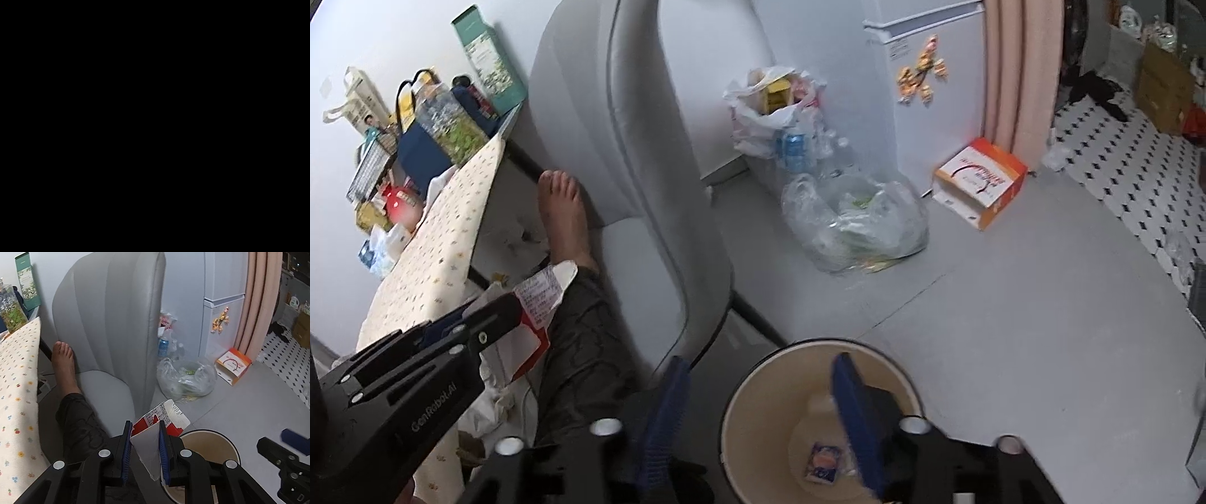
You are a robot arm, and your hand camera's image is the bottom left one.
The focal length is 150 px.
Prompt: Which is at less depth: pixel (261, 354) or the grey padded chair at (109, 311)? Tell me briefly.
Response: Going with the grey padded chair at (109, 311).

Prompt: Which is at less depth: the round bin at (222, 438) or pixel (112, 278)? Tell me briefly.
Response: Going with pixel (112, 278).

Prompt: Which is at less depth: pixel (173, 483) or the cluttered bench at (35, 312)? Tell me briefly.
Response: Going with pixel (173, 483).

Prompt: Which is at less depth: pixel (262, 427) or pixel (212, 279)? Tell me briefly.
Response: Going with pixel (212, 279).

Prompt: Which is at less depth: pixel (206, 301) or pixel (175, 456)? Tell me briefly.
Response: Going with pixel (175, 456).

Prompt: How distant is pixel (212, 279) from the cluttered bench at (35, 312)? (in cm) Tell me briefly.
Response: ~83.0 cm

Prompt: How far off is the round bin at (222, 438) from pixel (261, 354)? (in cm) Tell me briefly.
Response: It's about 128.2 cm.

